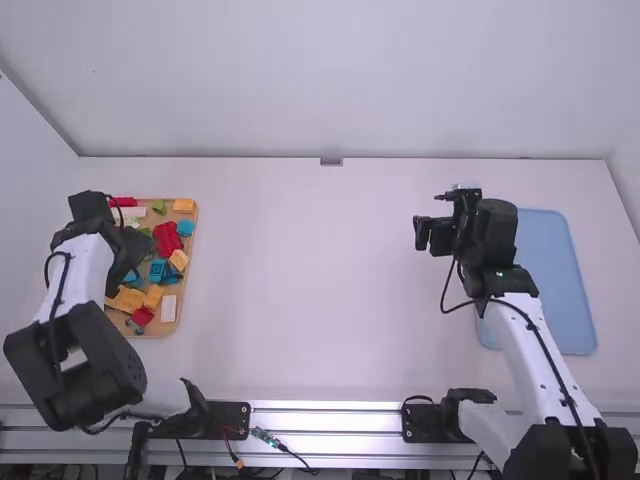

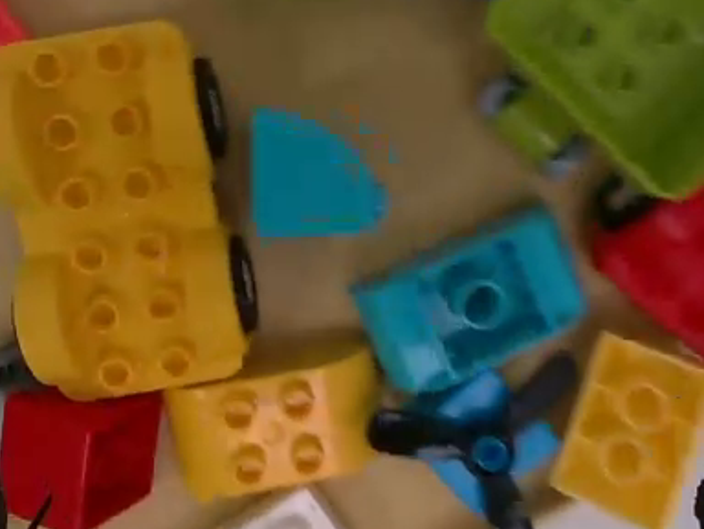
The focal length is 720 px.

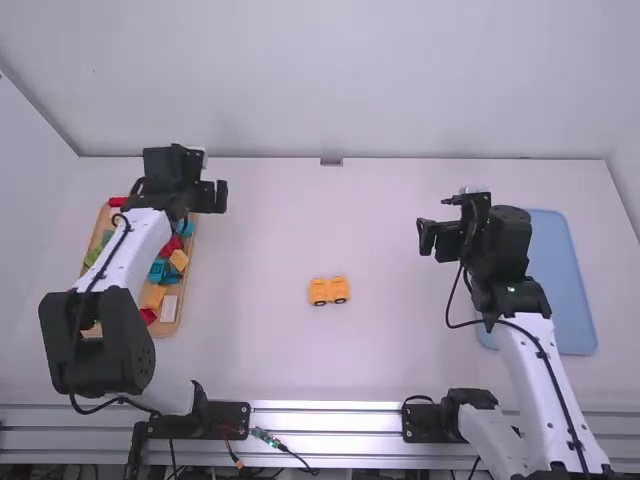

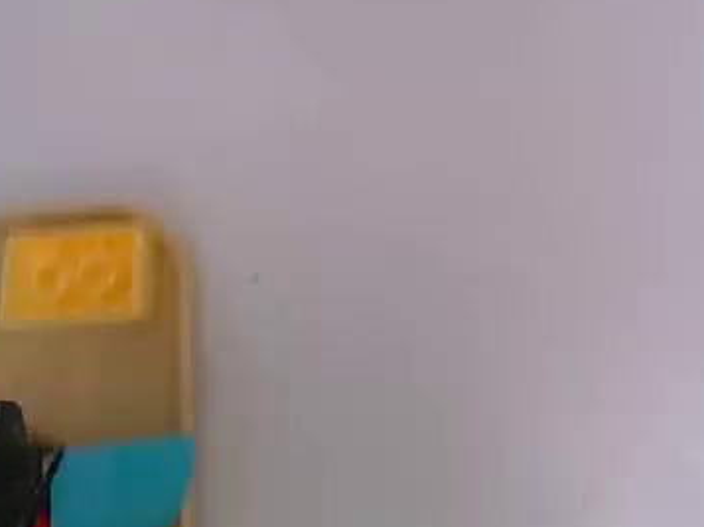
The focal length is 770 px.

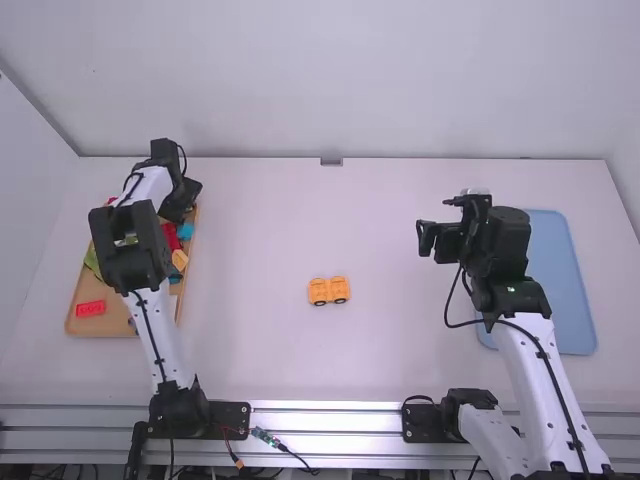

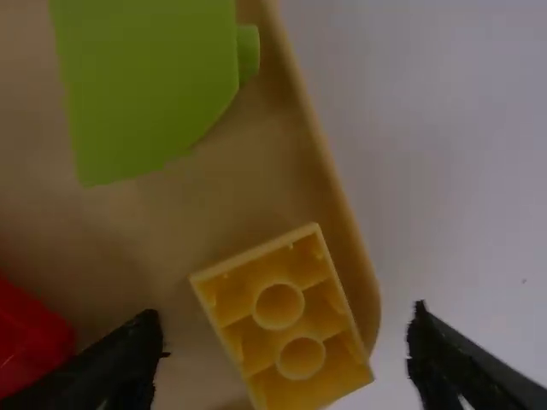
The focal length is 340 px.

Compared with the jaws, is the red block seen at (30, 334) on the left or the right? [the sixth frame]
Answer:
Left
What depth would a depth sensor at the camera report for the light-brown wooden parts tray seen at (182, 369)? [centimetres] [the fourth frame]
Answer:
27.3 centimeters
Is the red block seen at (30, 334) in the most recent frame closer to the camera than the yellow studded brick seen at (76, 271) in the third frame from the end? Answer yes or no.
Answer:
Yes
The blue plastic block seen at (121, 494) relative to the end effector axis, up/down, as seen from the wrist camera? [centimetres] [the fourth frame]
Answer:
11.9 centimeters down
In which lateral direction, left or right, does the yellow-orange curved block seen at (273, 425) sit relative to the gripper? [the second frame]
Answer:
Left
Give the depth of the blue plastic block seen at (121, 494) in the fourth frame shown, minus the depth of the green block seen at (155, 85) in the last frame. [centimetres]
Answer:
17.7 centimeters
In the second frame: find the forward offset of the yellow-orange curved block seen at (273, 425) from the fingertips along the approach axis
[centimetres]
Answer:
8.6 centimeters
